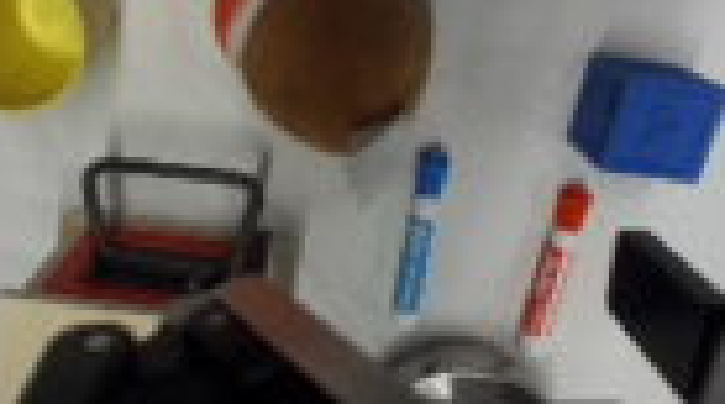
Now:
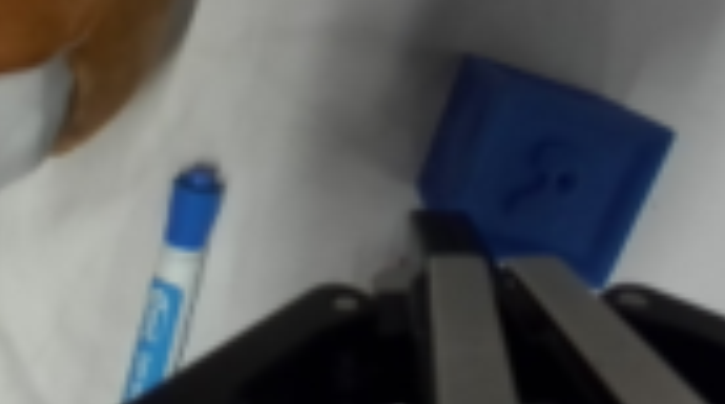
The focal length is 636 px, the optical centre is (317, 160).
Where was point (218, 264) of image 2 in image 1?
[447, 204]
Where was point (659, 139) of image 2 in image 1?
[722, 93]
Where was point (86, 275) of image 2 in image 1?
[366, 222]
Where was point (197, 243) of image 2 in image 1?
[435, 193]
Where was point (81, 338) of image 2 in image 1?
[364, 261]
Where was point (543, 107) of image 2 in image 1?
[655, 89]
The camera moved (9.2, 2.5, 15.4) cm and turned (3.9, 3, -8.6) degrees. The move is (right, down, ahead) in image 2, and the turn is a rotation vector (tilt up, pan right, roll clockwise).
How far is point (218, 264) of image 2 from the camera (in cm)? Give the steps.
Same point in image 1: (447, 204)
Lens distortion: small
Corrected for the turn = (447, 204) rotated by (-3.9, -3, 8.6) degrees = (402, 264)
Disparity in x = 402 − 218 = 184 px
Pixels from centre = 402 − 317 = 85 px
Depth = (focal length × move right − pixels from centre × move ahead) / disparity = (636 × 9.2 − 85 × 15.4) / 184 = (5851.2 − 1309) / 184 = 4542.2 / 184 = 24.7 cm
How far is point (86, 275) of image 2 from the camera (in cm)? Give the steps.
Same point in image 1: (366, 222)
Lens distortion: small
Corrected for the turn = (366, 222) rotated by (-3.9, -3, 8.6) degrees = (320, 270)
Disparity in x = 320 − 86 = 234 px
Pixels from centre = 320 − 317 = 3 px
Depth = (focal length × move right − pixels from centre × move ahead) / disparity = (636 × 9.2 − 3 × 15.4) / 234 = (5851.2 − 46.2) / 234 = 5805 / 234 = 24.8 cm
